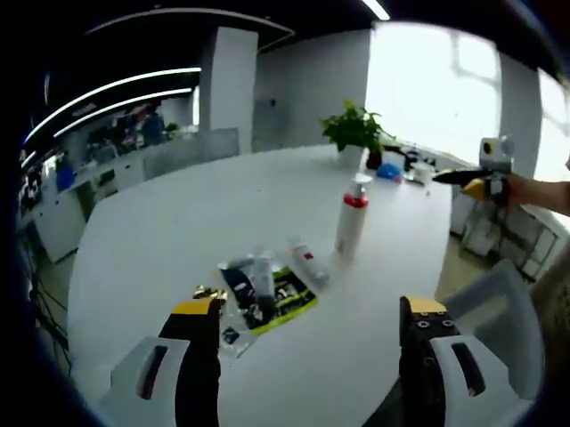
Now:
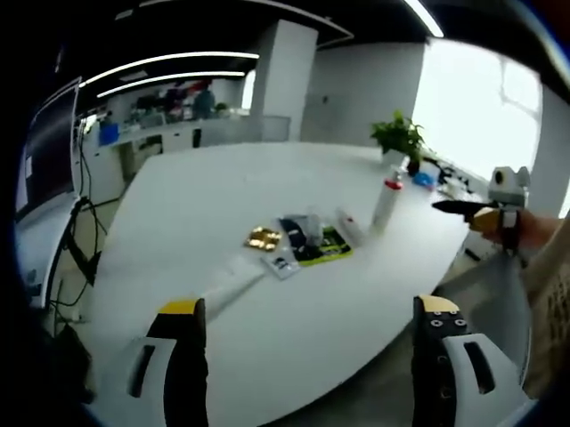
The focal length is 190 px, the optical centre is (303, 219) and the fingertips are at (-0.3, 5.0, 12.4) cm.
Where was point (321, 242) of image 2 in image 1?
[274, 298]
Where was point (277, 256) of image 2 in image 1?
[225, 326]
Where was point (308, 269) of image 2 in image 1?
[265, 338]
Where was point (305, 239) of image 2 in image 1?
[255, 297]
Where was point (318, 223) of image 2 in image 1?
[267, 273]
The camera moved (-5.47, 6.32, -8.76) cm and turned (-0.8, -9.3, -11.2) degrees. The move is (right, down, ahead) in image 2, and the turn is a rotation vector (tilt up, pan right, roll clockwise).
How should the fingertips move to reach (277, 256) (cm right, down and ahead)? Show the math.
Match in image 1: (225, 326)
Lens distortion: too large to triangulate
Depth ≈ 32.8 cm
Right of the camera ≈ -4.5 cm
Down from the camera ≈ 6.6 cm
From the fingertips = (right, down, depth) − fingertips = (-4.5, 6.6, 32.8) − (-0.3, 5.0, 12.4) = (-4.2, 1.6, 20.4) cm
Between the fingers? no
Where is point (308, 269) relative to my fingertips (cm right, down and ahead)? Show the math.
Match in image 1: (265, 338)
Lens distortion: too large to triangulate
Depth ≈ 31.5 cm
Right of the camera ≈ 0.9 cm
Down from the camera ≈ 8.6 cm
From the fingertips = (right, down, depth) − fingertips = (0.9, 8.6, 31.5) − (-0.3, 5.0, 12.4) = (1.2, 3.6, 19.1) cm
Between the fingers? no
